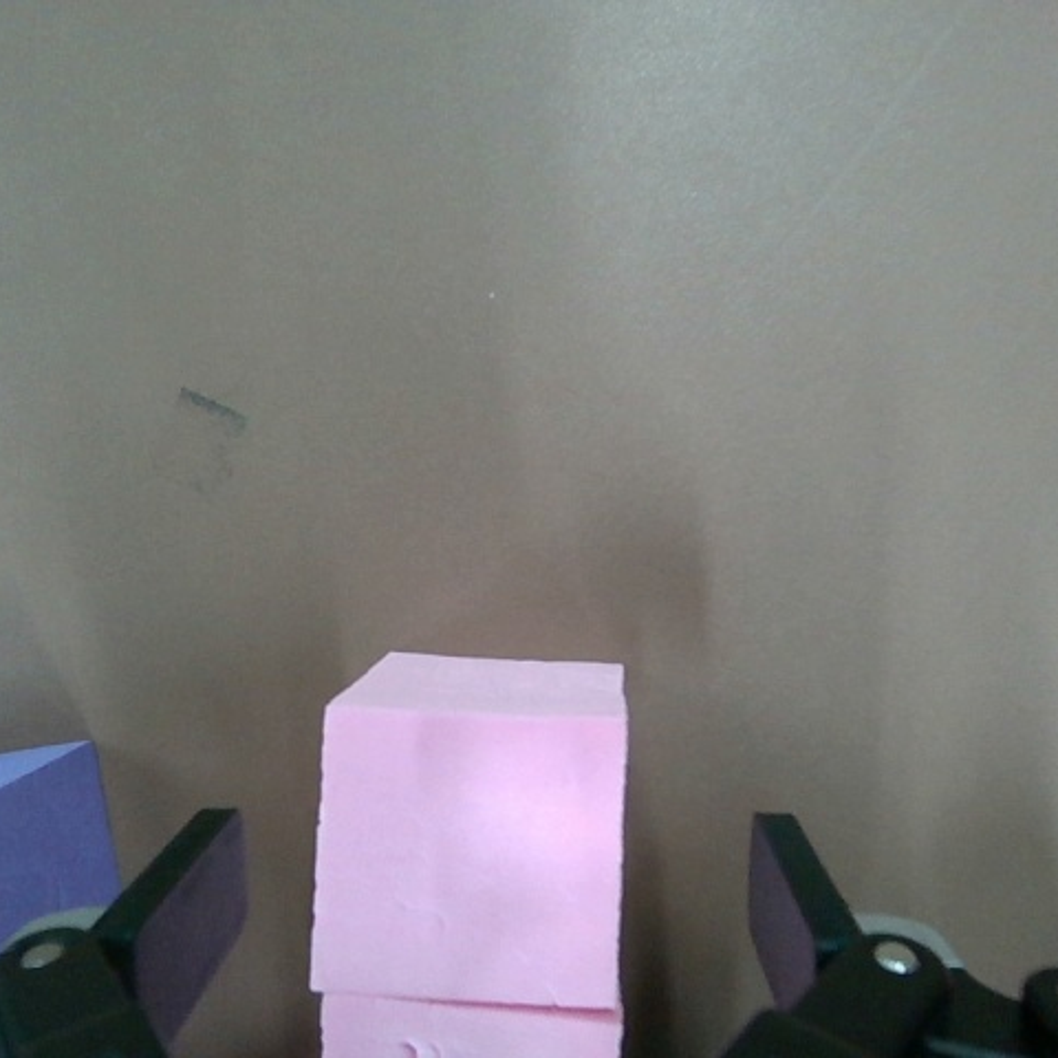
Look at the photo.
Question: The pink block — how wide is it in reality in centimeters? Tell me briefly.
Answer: Best guess: 6 cm.

